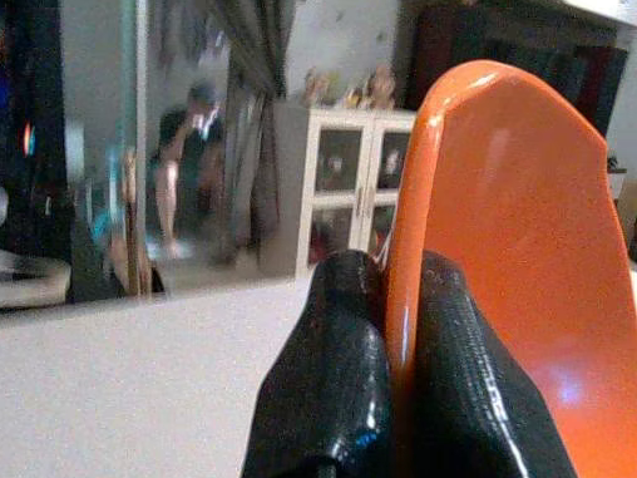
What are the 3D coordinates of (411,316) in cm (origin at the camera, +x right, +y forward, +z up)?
(1.3, 6.9, -1.1)

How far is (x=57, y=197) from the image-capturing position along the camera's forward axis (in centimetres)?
90.0

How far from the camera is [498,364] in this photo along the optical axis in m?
0.06

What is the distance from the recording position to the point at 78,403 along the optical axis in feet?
1.44

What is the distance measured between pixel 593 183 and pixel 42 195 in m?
0.91

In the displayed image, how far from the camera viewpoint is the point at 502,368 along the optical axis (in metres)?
0.06

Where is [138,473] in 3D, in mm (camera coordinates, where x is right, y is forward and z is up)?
(-132, 378, -172)

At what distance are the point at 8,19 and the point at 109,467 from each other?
85.4cm

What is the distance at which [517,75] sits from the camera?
0.378 ft

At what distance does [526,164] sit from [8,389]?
1.542ft

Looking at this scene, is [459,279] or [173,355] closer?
[459,279]

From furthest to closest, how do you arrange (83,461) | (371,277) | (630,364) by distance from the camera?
1. (83,461)
2. (630,364)
3. (371,277)

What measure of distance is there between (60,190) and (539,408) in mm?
987

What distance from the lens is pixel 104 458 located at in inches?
15.27

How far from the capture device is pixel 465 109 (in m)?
0.11

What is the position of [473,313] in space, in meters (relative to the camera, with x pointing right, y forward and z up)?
(0.021, 0.069, -0.010)

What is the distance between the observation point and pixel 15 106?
91.0cm

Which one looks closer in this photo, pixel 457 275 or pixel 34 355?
pixel 457 275

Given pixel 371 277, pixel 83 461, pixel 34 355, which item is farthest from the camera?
pixel 34 355

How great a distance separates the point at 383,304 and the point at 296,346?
0.048 feet

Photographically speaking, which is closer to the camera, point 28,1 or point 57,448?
point 57,448

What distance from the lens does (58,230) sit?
85.7cm
